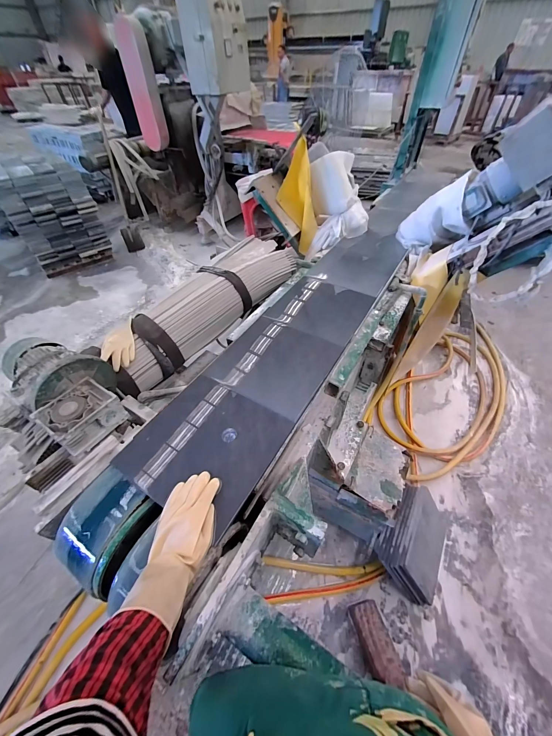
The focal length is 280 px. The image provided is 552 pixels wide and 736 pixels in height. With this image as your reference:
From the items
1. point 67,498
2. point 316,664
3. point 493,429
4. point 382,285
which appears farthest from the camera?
point 493,429

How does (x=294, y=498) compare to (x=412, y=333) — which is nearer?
(x=294, y=498)

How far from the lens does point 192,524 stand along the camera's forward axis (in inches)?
19.87

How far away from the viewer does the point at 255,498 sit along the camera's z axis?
578mm

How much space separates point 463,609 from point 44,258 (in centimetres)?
322.6

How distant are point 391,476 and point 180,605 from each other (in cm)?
82.0

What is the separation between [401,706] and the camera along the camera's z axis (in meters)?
0.318

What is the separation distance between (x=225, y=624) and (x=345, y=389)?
69.2 cm

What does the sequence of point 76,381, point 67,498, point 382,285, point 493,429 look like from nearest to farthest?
point 67,498 → point 76,381 → point 382,285 → point 493,429

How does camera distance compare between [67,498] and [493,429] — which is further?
[493,429]

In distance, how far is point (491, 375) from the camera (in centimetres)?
179.6

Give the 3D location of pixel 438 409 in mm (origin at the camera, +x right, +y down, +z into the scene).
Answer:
(954, 242, 1648)

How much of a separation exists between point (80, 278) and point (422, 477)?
282.6cm

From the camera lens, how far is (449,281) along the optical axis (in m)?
1.111

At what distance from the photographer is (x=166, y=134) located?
83.38 inches

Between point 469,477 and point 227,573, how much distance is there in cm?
134.9

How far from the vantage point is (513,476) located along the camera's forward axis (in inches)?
54.65

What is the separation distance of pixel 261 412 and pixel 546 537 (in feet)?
4.759

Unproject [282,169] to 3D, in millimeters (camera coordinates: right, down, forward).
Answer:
(31, -945, 1331)

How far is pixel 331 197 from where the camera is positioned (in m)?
1.307

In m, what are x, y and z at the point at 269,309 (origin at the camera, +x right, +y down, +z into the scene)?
(-0.024, -0.207, 0.989)

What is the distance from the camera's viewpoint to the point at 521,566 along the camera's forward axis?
113.0 cm

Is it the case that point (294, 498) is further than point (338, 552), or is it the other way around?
point (338, 552)
